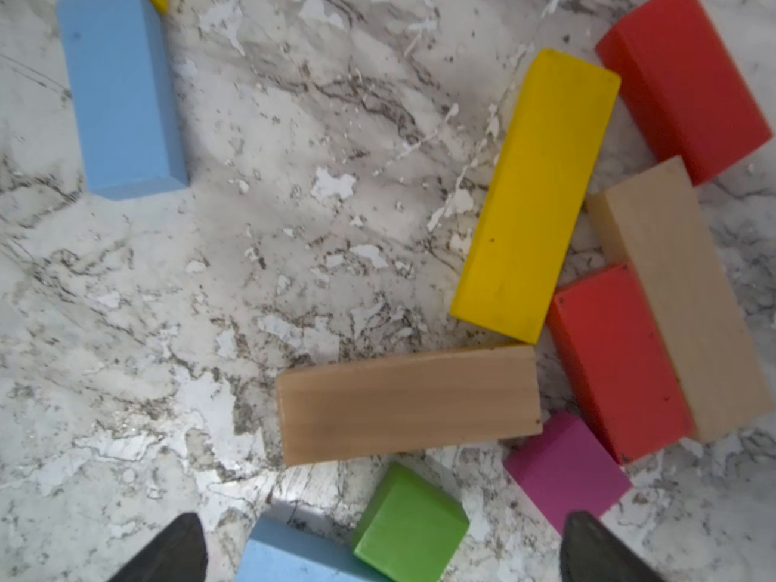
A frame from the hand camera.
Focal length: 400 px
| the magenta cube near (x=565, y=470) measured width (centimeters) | 3.0 |
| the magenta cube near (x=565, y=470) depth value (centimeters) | 13.9 |
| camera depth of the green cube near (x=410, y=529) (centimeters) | 13.9 |
